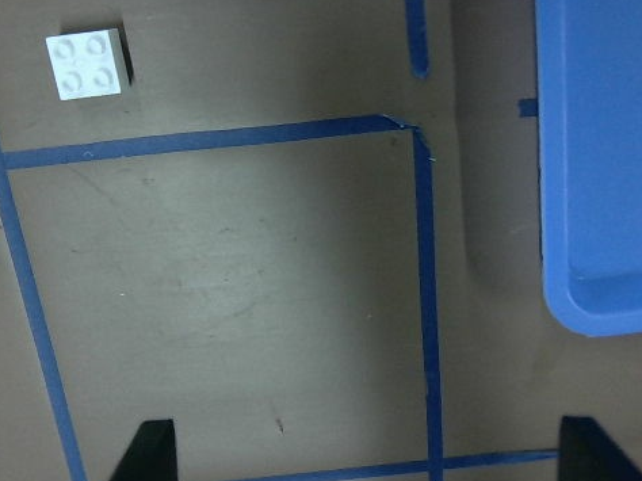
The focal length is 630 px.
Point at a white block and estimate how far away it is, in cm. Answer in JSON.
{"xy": [88, 61], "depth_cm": 32.1}
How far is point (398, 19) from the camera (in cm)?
33.8
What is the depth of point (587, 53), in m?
0.346
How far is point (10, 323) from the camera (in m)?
0.385
